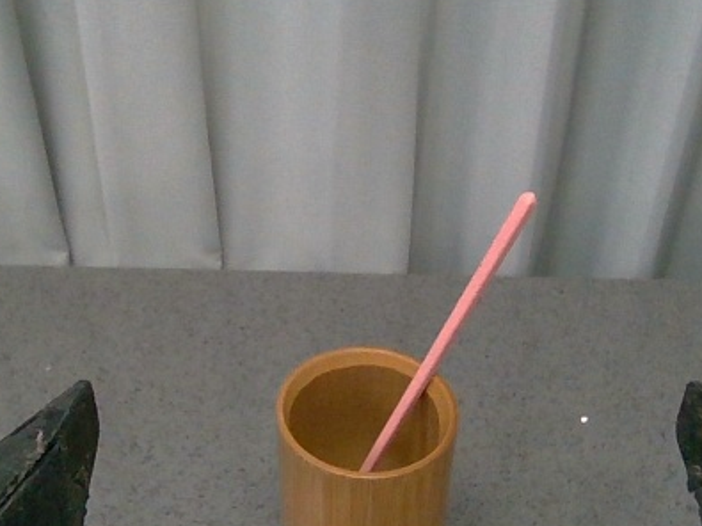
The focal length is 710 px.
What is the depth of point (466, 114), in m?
0.602
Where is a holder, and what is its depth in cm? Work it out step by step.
Pixel: (366, 505)
Opposite edges: (283, 500), (446, 500)
Apparent span = 446 - 283 = 163 px
True span ≈ 7.3 cm
Depth = focal length * true span / apparent span = 710 * 7.3 / 163 = 31.8 cm
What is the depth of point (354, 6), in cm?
52.1
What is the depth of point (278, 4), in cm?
53.9
